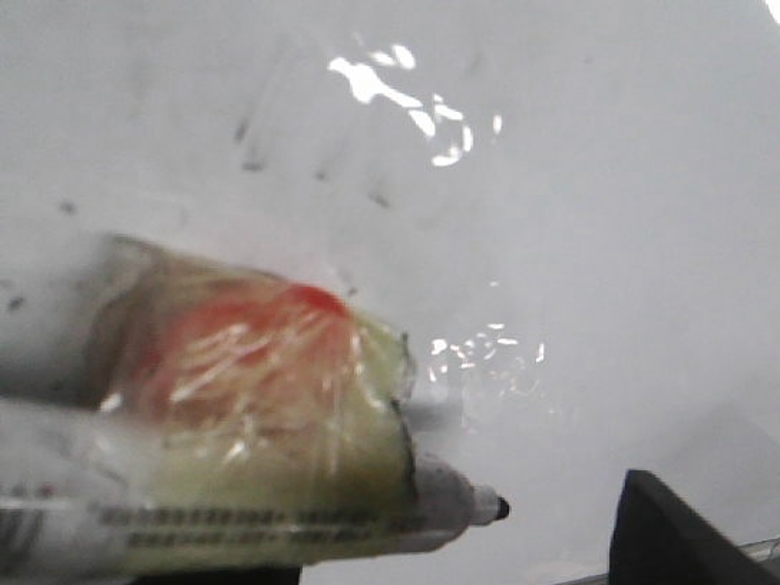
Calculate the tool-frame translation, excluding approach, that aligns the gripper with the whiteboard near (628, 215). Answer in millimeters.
right by 32; up by 43
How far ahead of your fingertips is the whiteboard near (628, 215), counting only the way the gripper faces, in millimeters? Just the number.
31
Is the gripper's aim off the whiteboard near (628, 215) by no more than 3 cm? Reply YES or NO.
NO
